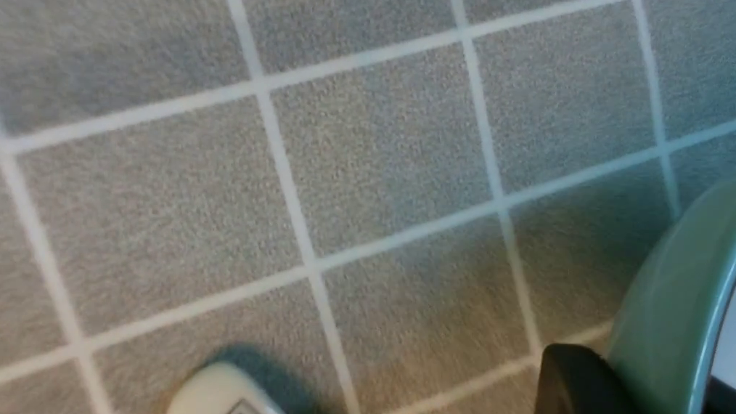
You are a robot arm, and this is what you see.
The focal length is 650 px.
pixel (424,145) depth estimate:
0.139 m.
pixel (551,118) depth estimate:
0.151 m.
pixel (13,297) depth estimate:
0.113 m.
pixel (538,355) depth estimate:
0.153 m.
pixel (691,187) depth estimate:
0.166 m.
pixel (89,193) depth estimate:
0.116 m.
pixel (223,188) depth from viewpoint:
0.124 m.
